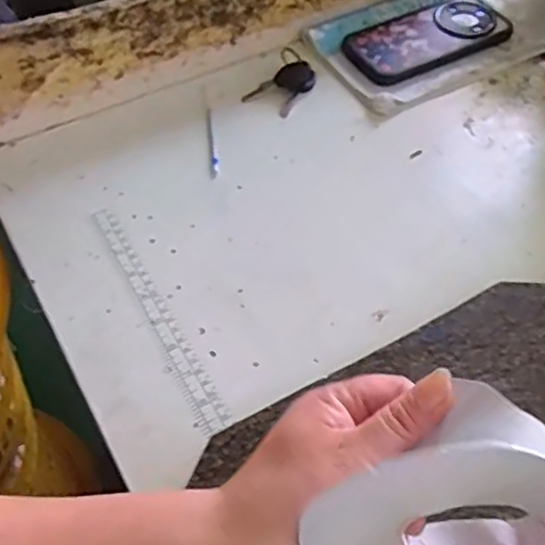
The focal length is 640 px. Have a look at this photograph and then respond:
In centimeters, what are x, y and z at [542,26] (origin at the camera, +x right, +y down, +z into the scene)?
(28.4, -25.8, 66.6)

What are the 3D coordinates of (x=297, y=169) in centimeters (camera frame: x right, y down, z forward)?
(2.2, -8.9, 55.9)

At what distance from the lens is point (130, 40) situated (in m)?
0.581

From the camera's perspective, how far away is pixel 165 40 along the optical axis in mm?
595

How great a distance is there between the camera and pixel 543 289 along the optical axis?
0.447m

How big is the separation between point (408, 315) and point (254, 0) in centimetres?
34.2

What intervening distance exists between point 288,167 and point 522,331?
0.805ft

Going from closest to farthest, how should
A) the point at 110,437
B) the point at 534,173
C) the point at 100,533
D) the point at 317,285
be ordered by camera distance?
1. the point at 100,533
2. the point at 110,437
3. the point at 317,285
4. the point at 534,173

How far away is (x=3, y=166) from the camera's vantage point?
568mm

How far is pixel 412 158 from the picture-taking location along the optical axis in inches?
21.98

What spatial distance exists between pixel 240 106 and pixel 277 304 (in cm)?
22.6

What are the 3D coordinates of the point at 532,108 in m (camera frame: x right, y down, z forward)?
(0.243, -0.153, 0.589)

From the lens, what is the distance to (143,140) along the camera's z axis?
58.9cm

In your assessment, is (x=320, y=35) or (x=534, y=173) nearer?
(x=534, y=173)

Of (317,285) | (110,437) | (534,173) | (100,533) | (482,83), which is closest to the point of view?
(100,533)

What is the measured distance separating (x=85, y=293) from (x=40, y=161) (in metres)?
0.158

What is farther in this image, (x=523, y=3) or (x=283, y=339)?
(x=523, y=3)

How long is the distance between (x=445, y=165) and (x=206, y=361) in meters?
0.273

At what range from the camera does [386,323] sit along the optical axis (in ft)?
1.506

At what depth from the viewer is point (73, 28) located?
1.805 ft

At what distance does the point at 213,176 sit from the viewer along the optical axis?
55.8 centimetres

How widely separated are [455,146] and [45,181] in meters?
0.358

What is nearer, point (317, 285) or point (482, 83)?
point (317, 285)
